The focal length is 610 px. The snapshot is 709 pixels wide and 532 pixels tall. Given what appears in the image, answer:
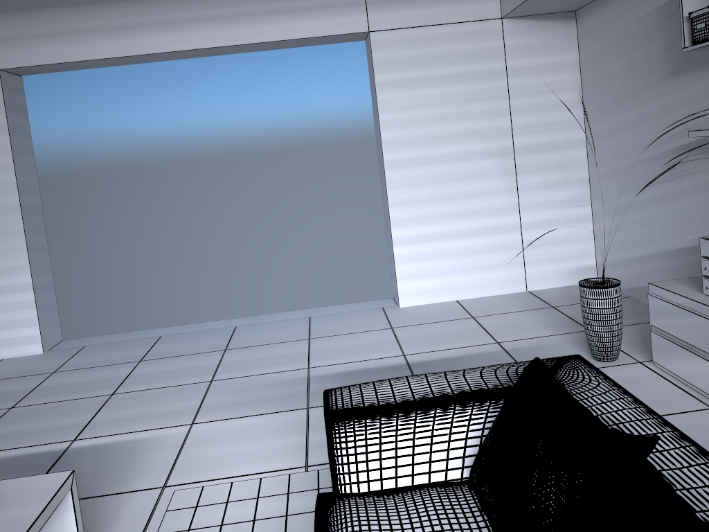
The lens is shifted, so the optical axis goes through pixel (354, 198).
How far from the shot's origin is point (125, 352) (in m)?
4.60

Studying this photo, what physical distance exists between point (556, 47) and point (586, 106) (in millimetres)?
532

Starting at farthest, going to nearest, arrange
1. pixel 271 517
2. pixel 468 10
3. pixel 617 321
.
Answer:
pixel 468 10 → pixel 617 321 → pixel 271 517

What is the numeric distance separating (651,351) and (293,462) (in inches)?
83.2

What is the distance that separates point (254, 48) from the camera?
4965 millimetres

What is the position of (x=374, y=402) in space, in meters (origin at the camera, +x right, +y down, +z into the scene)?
(0.06, 0.62, 1.86)

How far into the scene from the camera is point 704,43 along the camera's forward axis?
295cm

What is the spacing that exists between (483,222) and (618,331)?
1.78 metres

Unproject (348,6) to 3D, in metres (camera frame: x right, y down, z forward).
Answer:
(-0.05, -1.50, 4.77)

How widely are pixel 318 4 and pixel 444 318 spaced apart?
2592 millimetres

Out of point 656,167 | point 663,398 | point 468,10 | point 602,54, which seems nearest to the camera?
point 663,398

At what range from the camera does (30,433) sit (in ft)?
10.8

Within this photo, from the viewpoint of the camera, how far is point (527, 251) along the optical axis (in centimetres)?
501

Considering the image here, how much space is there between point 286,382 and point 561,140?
9.62 ft

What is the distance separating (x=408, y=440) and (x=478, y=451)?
0.22 meters

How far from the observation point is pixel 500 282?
5014 mm

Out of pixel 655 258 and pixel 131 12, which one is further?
pixel 131 12

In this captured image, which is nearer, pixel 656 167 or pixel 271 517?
pixel 271 517

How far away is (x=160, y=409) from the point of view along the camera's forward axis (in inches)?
134

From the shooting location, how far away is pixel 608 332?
10.8ft

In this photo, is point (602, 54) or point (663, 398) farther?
point (602, 54)

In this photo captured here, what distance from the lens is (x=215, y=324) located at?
16.8 feet

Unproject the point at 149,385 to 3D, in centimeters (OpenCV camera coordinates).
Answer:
(-129, 117, 382)
